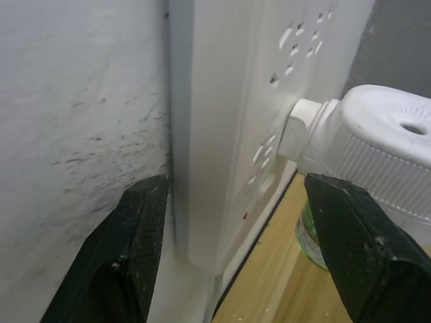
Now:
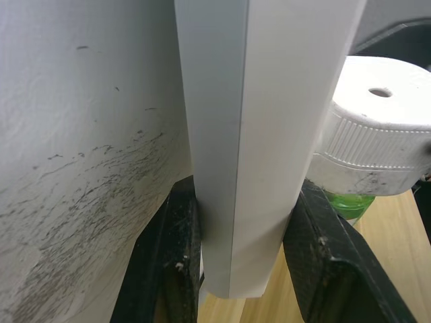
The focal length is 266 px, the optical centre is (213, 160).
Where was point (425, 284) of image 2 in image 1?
out of view
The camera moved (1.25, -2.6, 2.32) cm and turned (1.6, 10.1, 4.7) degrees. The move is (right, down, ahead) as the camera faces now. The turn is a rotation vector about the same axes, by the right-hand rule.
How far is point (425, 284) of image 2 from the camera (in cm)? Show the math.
Match in image 1: out of view, so can't triangulate
Depth ≈ 32.7 cm
